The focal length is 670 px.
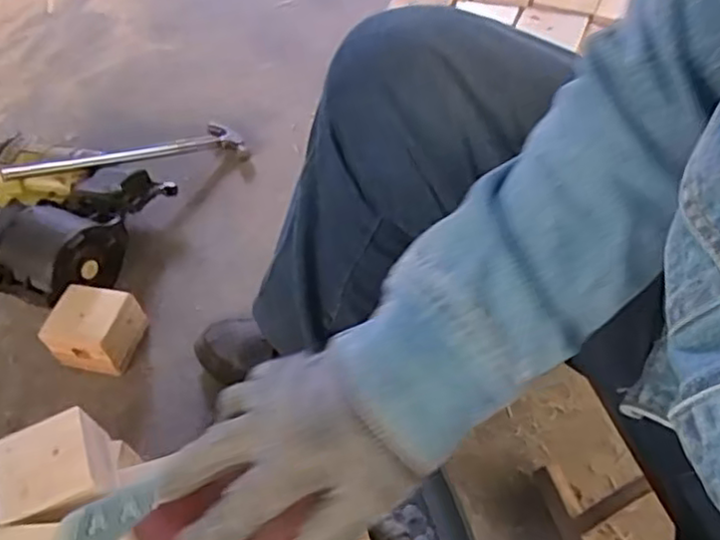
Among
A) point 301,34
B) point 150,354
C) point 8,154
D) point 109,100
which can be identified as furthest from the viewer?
point 301,34

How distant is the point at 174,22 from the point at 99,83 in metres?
0.201

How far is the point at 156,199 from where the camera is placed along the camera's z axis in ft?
3.584

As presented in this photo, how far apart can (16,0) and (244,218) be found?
846 mm

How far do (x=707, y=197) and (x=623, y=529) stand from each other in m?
0.627

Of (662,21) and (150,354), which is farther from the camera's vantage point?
(150,354)

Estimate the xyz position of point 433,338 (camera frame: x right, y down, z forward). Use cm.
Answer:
(3.9, 3.6, 35.6)

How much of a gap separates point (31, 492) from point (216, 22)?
1.024m

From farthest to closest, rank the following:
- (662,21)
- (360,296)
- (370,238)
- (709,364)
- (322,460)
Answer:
(360,296) > (370,238) > (322,460) > (662,21) > (709,364)

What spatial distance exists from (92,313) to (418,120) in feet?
1.991

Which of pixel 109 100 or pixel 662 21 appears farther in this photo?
pixel 109 100

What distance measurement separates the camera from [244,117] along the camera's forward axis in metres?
1.252

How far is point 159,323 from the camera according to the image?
1.002m

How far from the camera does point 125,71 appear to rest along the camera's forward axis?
137.2cm

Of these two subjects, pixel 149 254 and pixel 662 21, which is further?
pixel 149 254

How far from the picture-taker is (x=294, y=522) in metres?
0.376

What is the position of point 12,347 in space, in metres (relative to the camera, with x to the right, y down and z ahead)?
(-0.491, 0.109, 0.984)

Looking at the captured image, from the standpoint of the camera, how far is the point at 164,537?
38.5 cm

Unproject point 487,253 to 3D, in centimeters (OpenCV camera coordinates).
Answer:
(6.9, -0.9, 36.1)

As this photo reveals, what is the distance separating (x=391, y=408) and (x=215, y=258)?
0.767m

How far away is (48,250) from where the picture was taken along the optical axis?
3.104 feet

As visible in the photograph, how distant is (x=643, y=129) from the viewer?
33.5 cm

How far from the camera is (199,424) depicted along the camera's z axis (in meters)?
0.919
